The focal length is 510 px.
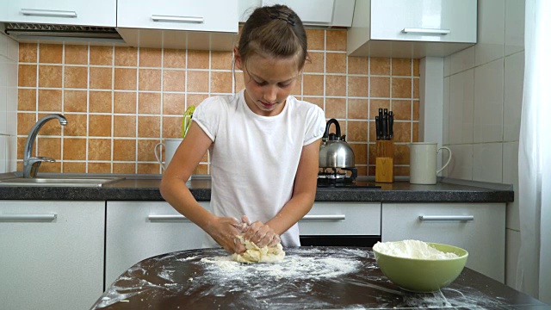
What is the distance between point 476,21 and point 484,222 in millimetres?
888

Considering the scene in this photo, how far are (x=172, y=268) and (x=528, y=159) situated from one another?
1313 mm

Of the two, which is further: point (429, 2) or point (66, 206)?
point (429, 2)

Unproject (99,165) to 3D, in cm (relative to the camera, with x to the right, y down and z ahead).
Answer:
(-82, 5, 237)

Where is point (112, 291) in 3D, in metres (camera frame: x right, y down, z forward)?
(-0.26, 0.22, 0.83)

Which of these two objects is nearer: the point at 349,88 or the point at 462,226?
the point at 462,226

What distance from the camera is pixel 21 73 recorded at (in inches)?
91.8

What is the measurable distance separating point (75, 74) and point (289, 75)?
1490 millimetres

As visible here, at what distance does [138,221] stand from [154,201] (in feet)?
0.30

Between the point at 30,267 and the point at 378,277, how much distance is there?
1320 mm

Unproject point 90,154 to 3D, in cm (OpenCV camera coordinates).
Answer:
(-85, 0, 237)

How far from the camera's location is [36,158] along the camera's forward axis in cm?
220

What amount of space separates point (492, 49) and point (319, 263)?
146 centimetres

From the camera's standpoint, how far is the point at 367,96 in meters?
2.54

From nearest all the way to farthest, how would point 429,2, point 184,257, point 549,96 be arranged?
point 184,257, point 549,96, point 429,2

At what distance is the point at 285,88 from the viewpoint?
126 cm

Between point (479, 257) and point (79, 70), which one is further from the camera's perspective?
point (79, 70)

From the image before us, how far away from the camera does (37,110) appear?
2344mm

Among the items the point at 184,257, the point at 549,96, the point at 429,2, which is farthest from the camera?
the point at 429,2

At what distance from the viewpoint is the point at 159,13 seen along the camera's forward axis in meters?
2.04

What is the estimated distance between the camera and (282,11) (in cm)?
128

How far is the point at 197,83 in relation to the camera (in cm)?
242

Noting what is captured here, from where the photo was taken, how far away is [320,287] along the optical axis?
87 cm
